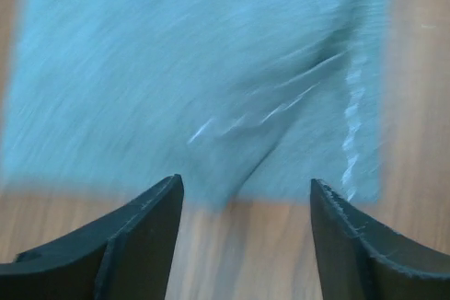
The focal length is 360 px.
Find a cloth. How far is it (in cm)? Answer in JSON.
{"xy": [197, 41], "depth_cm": 25.4}
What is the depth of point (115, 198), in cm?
24.8
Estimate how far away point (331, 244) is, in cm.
10.4
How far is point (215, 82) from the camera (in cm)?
25.3
